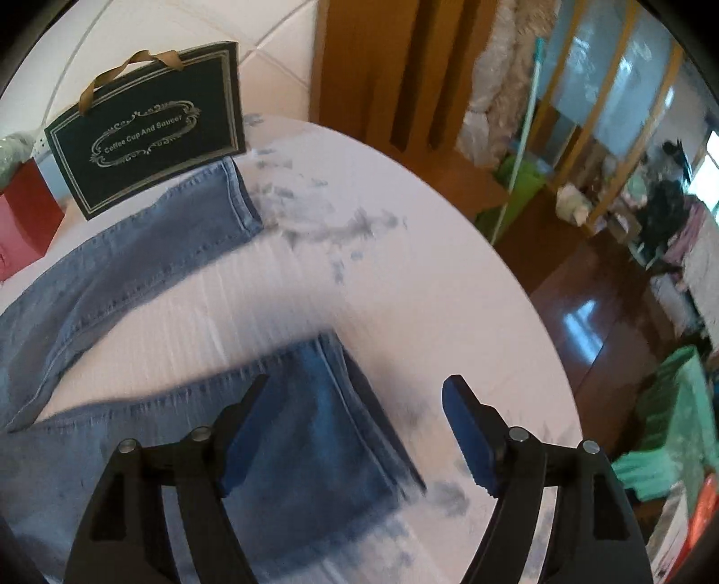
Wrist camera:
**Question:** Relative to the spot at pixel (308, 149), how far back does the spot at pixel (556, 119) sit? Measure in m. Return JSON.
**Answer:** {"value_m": 0.46}

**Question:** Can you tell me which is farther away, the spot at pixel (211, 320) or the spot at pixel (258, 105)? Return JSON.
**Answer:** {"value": "spot at pixel (258, 105)"}

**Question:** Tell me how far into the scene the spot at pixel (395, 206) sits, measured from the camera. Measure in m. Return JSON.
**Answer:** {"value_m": 0.31}

